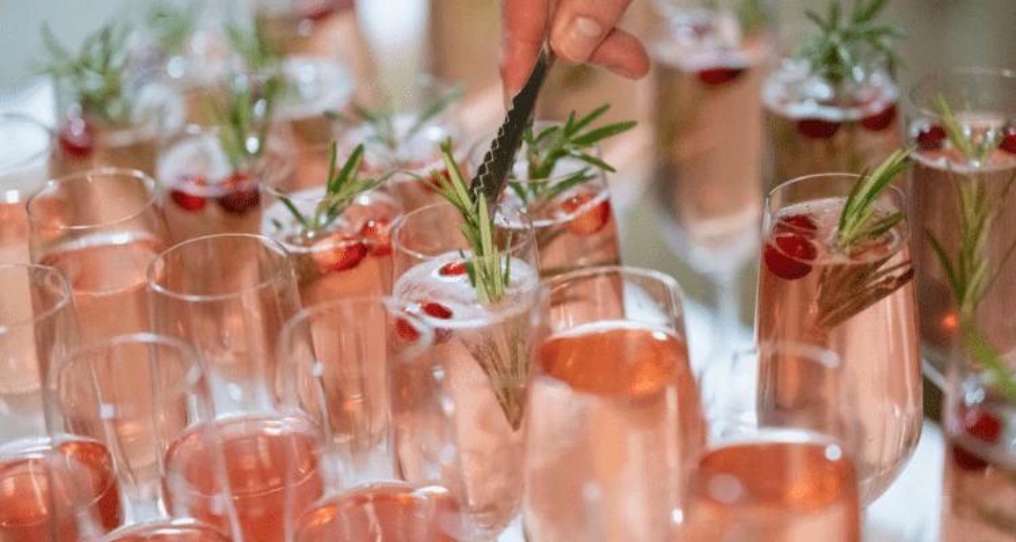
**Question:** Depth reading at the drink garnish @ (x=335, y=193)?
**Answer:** Approximately 27.9 inches.

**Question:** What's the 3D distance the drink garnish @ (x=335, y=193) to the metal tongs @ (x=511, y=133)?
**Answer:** Approximately 3.9 inches.

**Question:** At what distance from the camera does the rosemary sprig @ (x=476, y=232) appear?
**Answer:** Approximately 24.5 inches.

